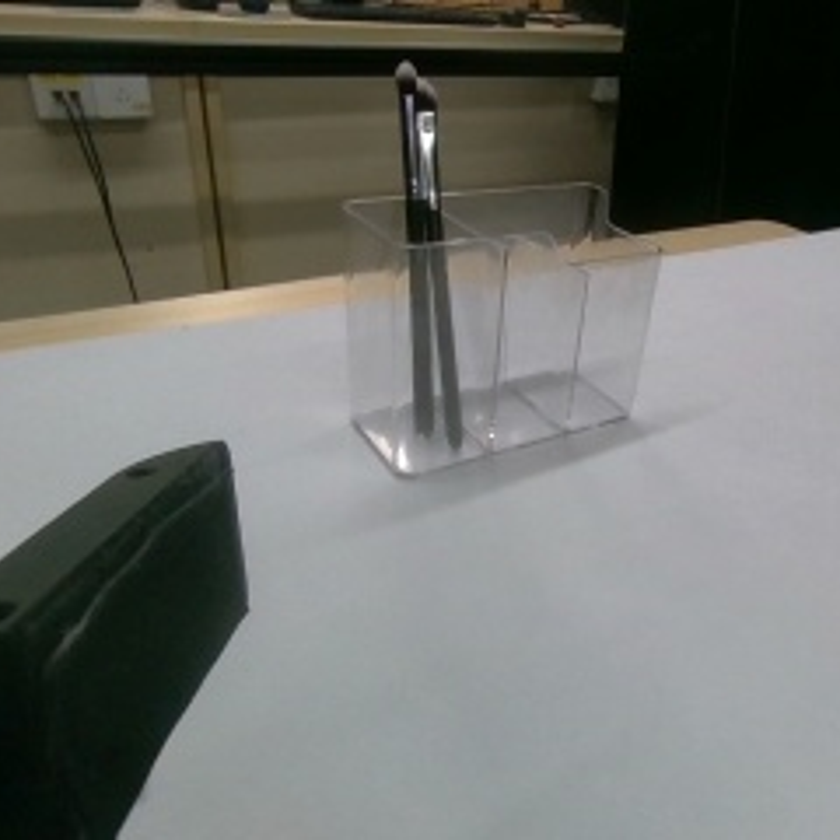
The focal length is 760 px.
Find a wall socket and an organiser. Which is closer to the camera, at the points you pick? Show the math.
Wall socket: at (113, 96), depth ≈ 123.8 cm
Organiser: at (498, 313), depth ≈ 29.7 cm
Comparison: 29.7 < 123.8
Answer: organiser
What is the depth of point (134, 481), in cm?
7.8
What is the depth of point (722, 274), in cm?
57.1
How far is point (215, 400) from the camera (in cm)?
35.9
